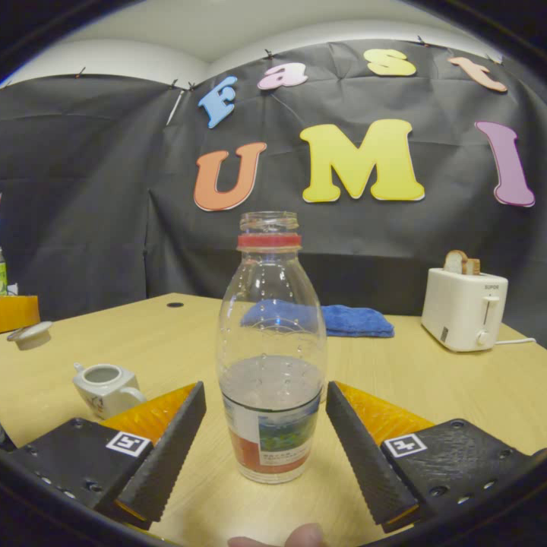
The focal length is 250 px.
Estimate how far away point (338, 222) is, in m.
0.67
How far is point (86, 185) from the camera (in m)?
0.85
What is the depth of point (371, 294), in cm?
66.6
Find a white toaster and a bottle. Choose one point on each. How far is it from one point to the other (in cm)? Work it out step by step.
White toaster: at (466, 297), depth ≈ 33.6 cm
Bottle: at (270, 359), depth ≈ 11.6 cm
Gap in the image plane ≈ 35.2 cm
Depth gap = 33.6 - 11.6 = 22.0 cm
Total distance = sqrt(gap in the image plane^2 + depth gap^2) = sqrt(35.2^2 + 22.0^2) = 41.5 cm
